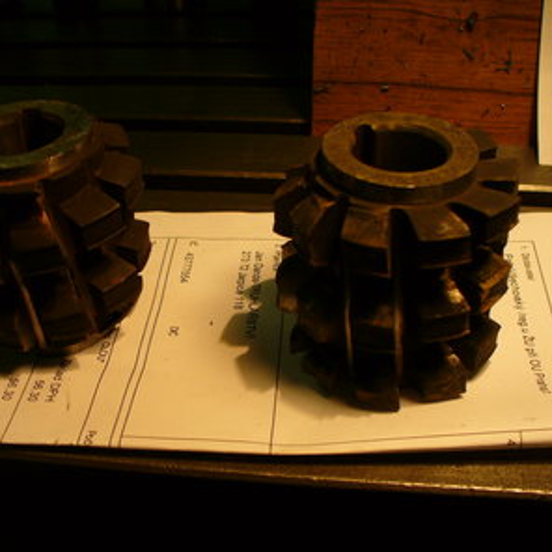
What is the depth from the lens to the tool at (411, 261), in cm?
22.4
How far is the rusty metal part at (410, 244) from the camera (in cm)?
22.4
